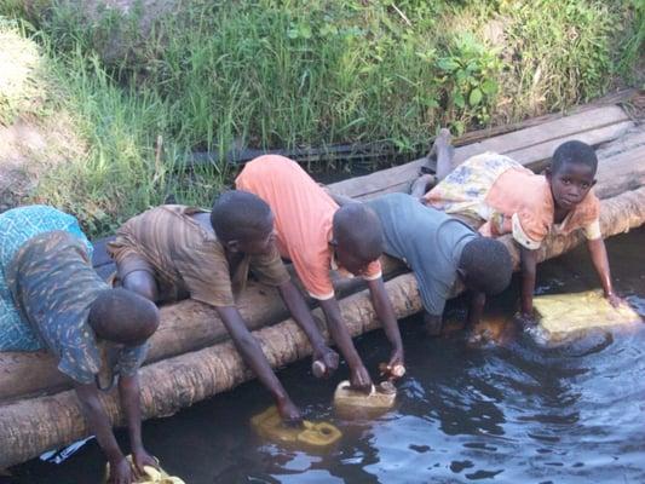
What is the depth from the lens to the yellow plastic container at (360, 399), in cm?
466.4
